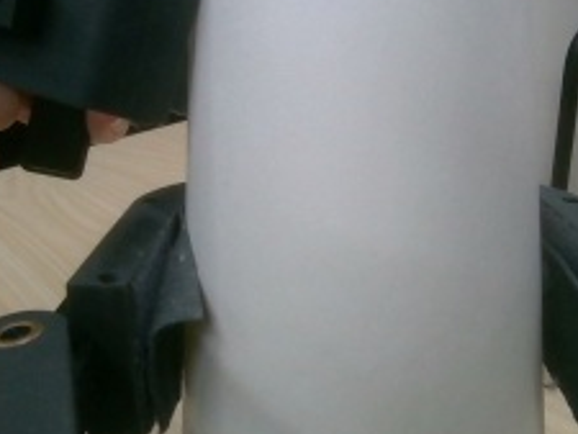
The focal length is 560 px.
Comparing the point at (98, 152) with the point at (527, 62), the object at greater depth is the point at (98, 152).
The photo places the point at (353, 296) at a depth of 0.068 metres.
The point at (504, 101) has a depth from the camera of 0.073 metres.
The point at (522, 186) appears at a camera distance of 0.076 metres.
The photo places the point at (378, 104) at a depth of 0.067 metres.
The estimated depth of the point at (268, 347) from the camera is 0.072 metres.
The distance from the point at (504, 101) to the point at (378, 104) is 0.019 metres.
Measured point to point, the point at (353, 296) and the point at (98, 152) are 0.522 metres apart.
